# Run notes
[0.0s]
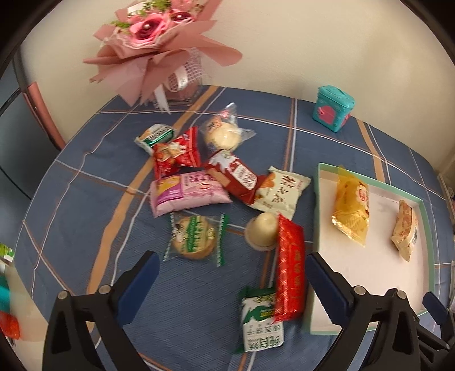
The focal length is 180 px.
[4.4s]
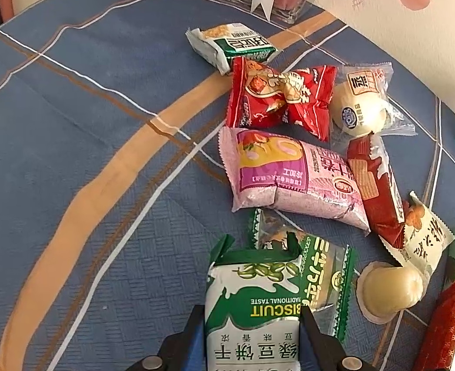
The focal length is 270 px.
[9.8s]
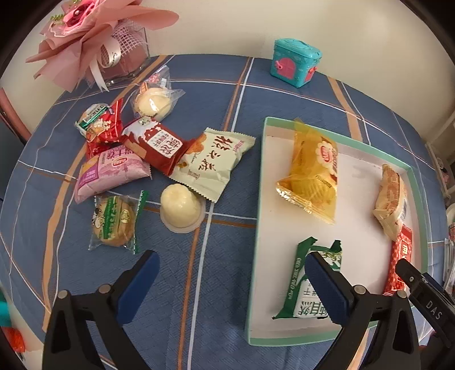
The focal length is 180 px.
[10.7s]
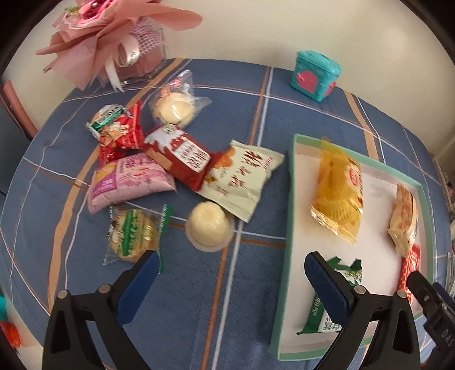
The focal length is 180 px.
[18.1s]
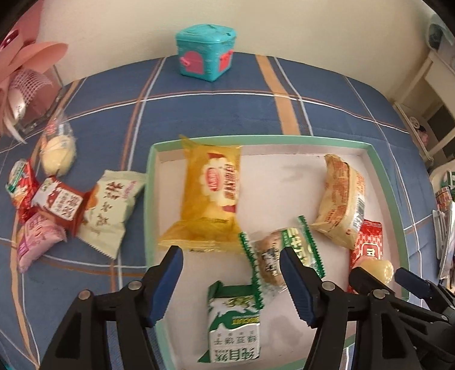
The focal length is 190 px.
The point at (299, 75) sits 31.0 cm from the camera.
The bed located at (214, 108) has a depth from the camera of 23.7 cm.
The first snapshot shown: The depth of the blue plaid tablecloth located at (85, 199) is 24.5 cm.
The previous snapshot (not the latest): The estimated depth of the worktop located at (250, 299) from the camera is 14.3 cm.
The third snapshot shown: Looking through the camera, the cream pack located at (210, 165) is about 17.6 cm away.
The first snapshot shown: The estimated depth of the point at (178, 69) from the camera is 24.8 cm.
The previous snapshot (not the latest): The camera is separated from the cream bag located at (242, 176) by 17.4 cm.
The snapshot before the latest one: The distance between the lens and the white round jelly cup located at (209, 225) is 13.6 cm.
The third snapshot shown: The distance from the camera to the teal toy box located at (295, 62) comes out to 22.3 cm.
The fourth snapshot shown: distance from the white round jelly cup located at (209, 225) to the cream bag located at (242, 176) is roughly 6.4 cm
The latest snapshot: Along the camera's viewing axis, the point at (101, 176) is 18.7 cm out.
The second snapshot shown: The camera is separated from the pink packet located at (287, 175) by 14.9 cm.
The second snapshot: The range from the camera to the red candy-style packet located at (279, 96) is 19.0 cm.
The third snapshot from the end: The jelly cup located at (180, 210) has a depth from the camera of 14.3 cm.
